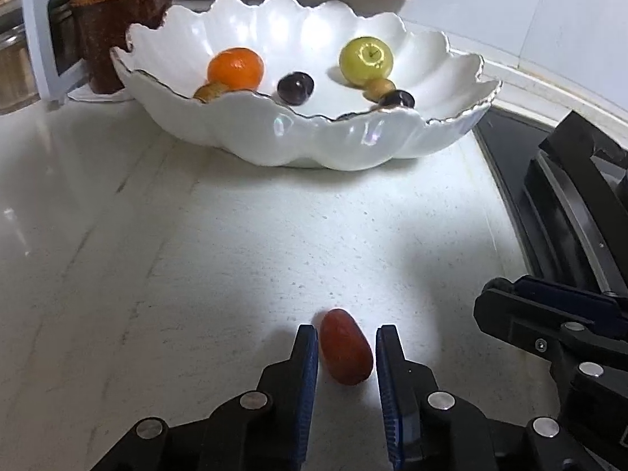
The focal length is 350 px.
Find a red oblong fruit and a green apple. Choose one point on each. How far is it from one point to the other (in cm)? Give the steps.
Red oblong fruit: at (346, 352), depth ≈ 12.6 cm
Green apple: at (365, 56), depth ≈ 26.3 cm
Difference across the image ≈ 20.0 cm
Depth difference = 26.3 − 12.6 = 13.7 cm
Total distance = √(difference across the image² + depth difference²) = √(20.0² + 13.7²) = 24.2 cm
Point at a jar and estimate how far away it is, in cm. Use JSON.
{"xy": [120, 10], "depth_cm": 19.0}
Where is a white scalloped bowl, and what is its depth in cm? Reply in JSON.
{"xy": [306, 140], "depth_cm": 15.3}
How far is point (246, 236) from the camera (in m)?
0.172
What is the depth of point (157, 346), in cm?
12.6
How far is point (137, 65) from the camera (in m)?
0.181
